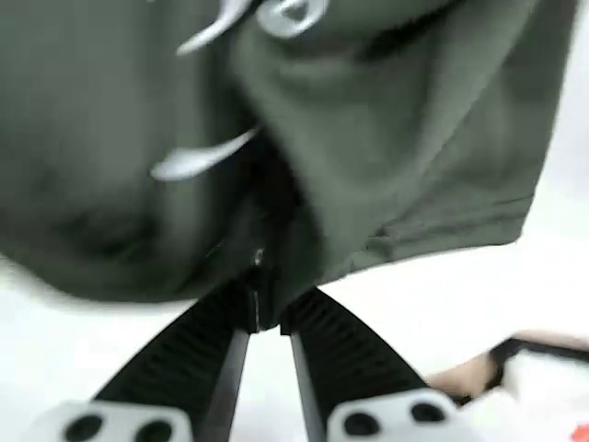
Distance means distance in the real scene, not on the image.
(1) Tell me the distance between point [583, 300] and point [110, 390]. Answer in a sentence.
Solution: The 3D distance between point [583, 300] and point [110, 390] comes to 0.210 metres.
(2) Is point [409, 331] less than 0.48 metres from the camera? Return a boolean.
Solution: True
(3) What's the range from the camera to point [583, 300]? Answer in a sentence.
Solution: Point [583, 300] sits 0.199 metres from the camera.
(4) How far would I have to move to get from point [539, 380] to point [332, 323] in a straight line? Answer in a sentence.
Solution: Point [332, 323] lies at a distance from point [539, 380] of about 0.156 metres.
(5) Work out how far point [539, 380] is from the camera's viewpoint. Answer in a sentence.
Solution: The distance from the camera to point [539, 380] is 0.204 metres.
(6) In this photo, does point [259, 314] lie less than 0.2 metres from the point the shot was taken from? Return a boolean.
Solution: True
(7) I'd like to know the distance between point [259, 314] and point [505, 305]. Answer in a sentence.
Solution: Going straight from point [259, 314] to point [505, 305] covers 0.133 metres.
